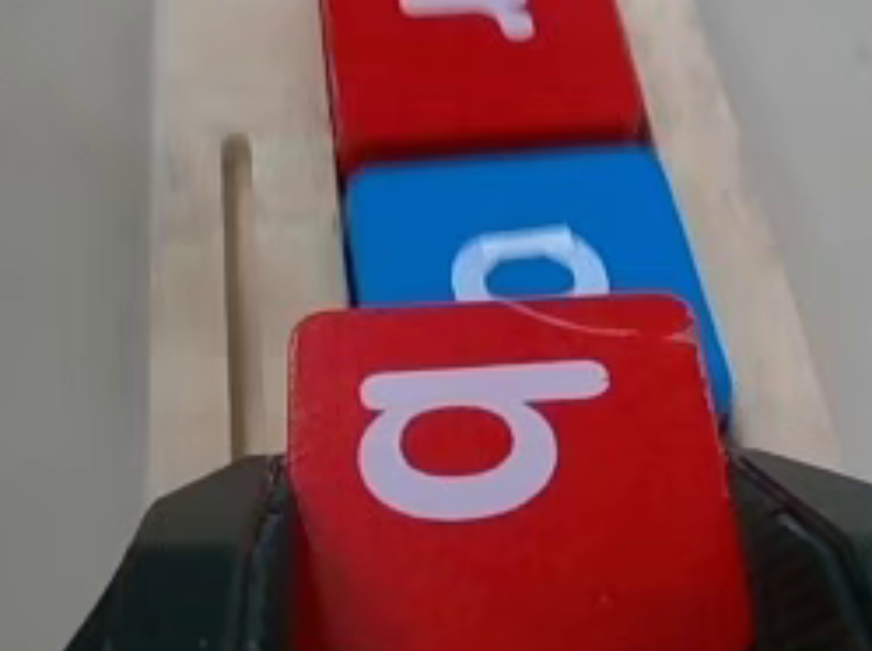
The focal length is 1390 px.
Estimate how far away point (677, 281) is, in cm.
12.0
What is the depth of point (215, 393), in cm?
12.1
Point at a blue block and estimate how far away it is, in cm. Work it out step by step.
Pixel: (537, 225)
Endpoints: (351, 178), (701, 288)
Size in the image = √((701 − 351)² + (288 − 178)²) = 367 px
True size ≈ 3.3 cm
Distance = focal length × true size / size in the image = 1390 × 3.3 / 367 = 12.5 cm
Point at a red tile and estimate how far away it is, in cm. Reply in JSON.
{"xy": [520, 558], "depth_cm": 9.0}
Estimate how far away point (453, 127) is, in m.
0.130
